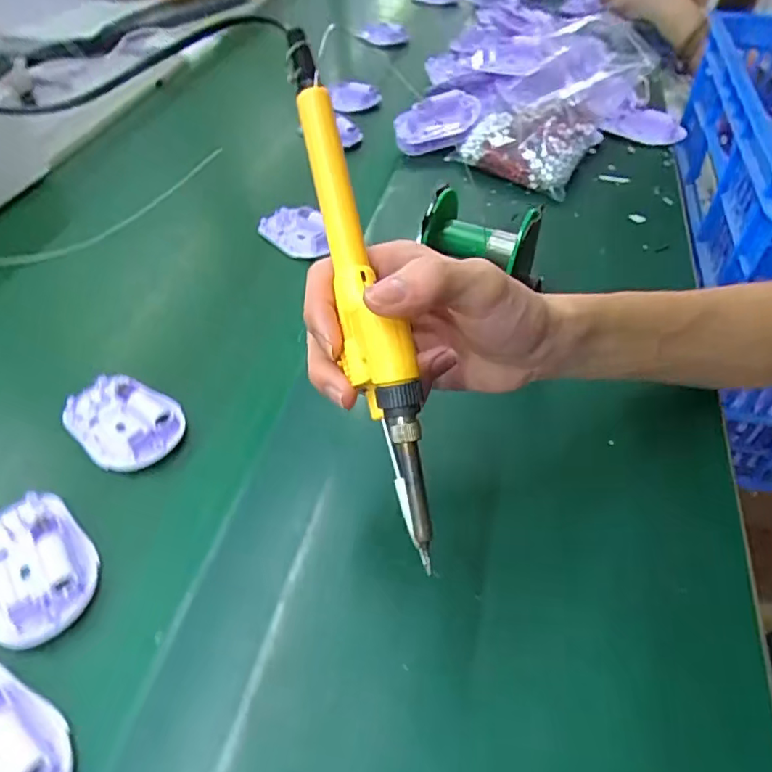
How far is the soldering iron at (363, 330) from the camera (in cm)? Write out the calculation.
Edges: (293, 28), (431, 572)
True span parallel to the image plane ≈ 24.1 cm
Span in the image = sqrt((431 - 293)^2 + (572 - 28)^2) = 561 px
Focal length ≈ 570 px
Depth = focal length * true span / span in the image = 570 * 24.1 / 561 = 24.5 cm
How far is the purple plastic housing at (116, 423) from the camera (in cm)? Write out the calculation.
Edges: (62, 423), (186, 423)
True span parallel to the image plane ≈ 8.8 cm
Span in the image = 186 - 62 = 124 px
Depth = focal length * true span / span in the image = 570 * 8.8 / 124 = 40.5 cm
